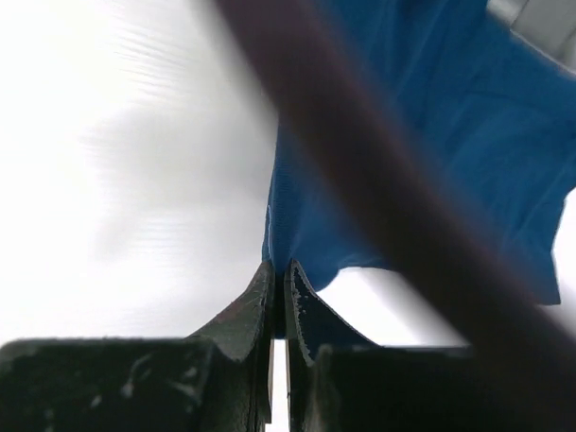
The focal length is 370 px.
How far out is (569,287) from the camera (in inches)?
17.11

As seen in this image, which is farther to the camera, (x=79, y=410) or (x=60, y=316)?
(x=60, y=316)

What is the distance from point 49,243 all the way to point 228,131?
0.124 m

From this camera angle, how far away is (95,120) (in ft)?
0.679

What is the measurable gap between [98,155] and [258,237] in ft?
0.371

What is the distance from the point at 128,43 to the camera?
204 mm

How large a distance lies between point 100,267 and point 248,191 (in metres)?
0.104

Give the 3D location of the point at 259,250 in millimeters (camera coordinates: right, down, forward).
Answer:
(-20, 24, 266)

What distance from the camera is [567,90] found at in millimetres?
318

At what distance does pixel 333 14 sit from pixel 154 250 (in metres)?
0.190

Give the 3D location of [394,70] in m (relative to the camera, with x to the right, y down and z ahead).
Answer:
(0.076, -0.103, 0.262)

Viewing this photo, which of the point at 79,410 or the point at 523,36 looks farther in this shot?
the point at 523,36

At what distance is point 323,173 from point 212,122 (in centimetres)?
8.0

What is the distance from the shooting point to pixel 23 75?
0.624ft

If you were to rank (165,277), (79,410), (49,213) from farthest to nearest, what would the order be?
(165,277), (49,213), (79,410)

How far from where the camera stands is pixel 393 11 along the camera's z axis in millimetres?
247

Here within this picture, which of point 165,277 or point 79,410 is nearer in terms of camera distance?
point 79,410

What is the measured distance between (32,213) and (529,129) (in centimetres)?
38.2

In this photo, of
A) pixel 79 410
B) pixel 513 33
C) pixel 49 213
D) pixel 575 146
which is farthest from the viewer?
pixel 575 146

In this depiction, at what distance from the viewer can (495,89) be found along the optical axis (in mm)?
302

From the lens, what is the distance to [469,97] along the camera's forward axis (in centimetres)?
29.5

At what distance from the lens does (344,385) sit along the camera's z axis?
0.032 metres

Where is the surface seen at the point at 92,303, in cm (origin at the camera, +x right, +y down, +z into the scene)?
(-12.3, 5.5, 23.2)
